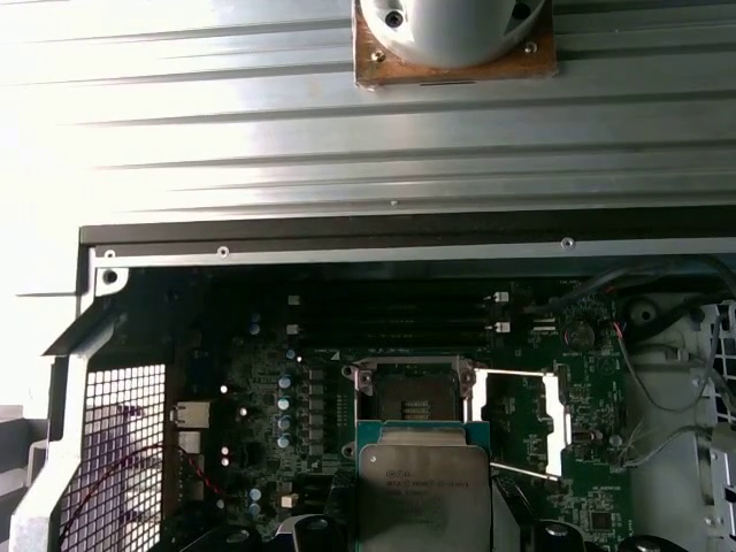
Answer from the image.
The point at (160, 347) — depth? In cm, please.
28.8
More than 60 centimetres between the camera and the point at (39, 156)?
nope
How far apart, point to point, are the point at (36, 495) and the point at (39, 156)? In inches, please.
12.5
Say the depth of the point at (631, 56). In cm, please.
35.5
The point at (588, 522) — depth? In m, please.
0.300
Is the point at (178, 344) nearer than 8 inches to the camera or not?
nope
